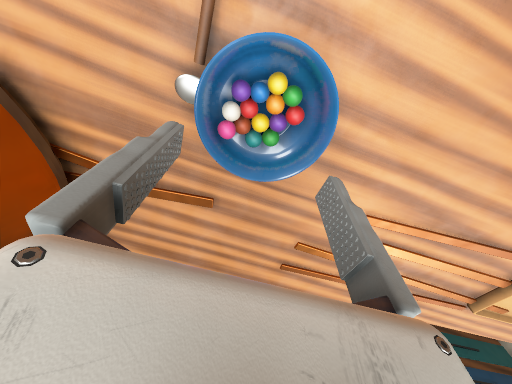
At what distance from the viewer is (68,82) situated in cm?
24.7

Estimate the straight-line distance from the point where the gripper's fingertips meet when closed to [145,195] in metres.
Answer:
0.074

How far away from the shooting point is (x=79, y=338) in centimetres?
3.1

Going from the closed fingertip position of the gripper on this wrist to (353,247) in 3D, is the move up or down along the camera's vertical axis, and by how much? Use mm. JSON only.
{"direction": "down", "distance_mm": 47}

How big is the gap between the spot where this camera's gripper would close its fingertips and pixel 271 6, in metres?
0.172

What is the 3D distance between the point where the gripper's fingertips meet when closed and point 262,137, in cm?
12.1

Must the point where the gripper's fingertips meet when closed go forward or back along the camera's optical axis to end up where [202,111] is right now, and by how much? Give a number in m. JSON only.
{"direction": "forward", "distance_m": 0.074}

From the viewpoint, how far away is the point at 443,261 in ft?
1.315

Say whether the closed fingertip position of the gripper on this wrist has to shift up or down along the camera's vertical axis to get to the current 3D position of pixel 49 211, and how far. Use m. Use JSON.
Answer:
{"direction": "down", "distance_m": 0.025}

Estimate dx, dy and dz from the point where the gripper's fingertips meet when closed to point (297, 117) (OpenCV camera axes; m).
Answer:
(0.047, -0.065, 0.086)

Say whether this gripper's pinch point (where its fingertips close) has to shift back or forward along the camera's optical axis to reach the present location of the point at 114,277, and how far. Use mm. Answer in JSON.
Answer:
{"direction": "back", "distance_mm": 106}

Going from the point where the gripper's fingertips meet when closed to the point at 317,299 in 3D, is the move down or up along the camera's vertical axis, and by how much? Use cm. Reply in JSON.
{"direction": "down", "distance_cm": 4.6}

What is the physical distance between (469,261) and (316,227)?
32.6 cm

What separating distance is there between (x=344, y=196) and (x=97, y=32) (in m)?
0.298

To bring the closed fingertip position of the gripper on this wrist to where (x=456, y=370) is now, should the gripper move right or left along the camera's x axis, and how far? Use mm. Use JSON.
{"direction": "right", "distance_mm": 47}

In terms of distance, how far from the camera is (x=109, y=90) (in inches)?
9.86

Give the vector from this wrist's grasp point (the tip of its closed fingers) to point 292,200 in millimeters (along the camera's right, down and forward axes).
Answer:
(60, 33, 192)

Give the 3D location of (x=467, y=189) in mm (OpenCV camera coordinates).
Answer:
(322, -4, 309)

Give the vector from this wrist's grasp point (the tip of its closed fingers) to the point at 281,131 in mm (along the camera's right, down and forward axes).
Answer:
(33, -59, 118)

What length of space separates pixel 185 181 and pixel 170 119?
3.81 inches
